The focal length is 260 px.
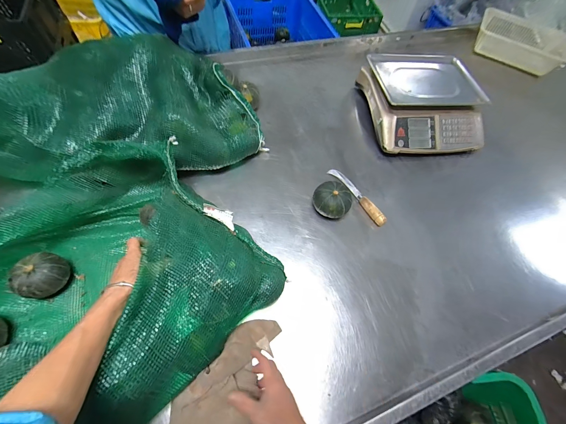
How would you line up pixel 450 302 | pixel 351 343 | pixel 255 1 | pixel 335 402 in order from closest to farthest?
pixel 335 402
pixel 351 343
pixel 450 302
pixel 255 1

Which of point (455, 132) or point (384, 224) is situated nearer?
point (384, 224)

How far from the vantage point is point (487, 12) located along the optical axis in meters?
1.05

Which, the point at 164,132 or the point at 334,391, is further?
the point at 164,132

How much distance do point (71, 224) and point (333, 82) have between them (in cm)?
85.8

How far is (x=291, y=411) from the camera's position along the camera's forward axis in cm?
38.6

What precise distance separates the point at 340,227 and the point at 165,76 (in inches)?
21.62

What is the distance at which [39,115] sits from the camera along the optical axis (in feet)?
1.71

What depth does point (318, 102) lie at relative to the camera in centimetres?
85.0

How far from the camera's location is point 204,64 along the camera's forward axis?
76.4 cm

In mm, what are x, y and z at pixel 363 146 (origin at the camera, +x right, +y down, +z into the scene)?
(246, -201, 791)

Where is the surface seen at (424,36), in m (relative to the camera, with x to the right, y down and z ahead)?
(0.581, -0.723, 1.068)

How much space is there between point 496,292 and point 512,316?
5.3cm

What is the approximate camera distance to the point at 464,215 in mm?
680

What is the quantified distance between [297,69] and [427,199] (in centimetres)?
62.1

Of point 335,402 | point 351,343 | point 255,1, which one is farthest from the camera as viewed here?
point 255,1

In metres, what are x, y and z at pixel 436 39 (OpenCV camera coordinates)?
(0.633, -0.712, 1.070)

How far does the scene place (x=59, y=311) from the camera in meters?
0.51

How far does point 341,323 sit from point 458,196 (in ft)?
1.58

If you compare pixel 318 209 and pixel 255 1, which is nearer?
pixel 318 209

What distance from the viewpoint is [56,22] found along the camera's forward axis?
1484 mm

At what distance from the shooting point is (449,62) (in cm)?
84.5

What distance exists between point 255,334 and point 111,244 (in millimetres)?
371
